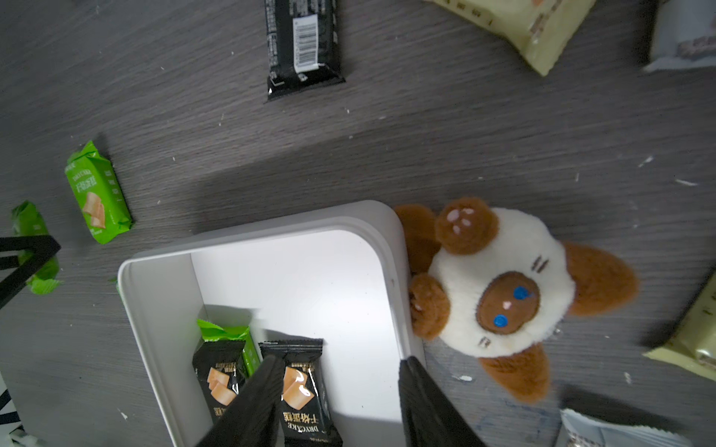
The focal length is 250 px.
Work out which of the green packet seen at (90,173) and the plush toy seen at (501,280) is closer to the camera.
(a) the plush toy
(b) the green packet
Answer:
(a) the plush toy
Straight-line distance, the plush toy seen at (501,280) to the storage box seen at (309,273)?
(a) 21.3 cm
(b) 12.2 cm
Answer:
(b) 12.2 cm
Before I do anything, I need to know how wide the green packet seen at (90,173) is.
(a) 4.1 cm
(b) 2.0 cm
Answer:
(a) 4.1 cm
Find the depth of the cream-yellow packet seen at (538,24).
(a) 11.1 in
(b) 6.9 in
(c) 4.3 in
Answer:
(c) 4.3 in
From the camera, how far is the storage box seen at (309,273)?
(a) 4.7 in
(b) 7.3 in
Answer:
(b) 7.3 in
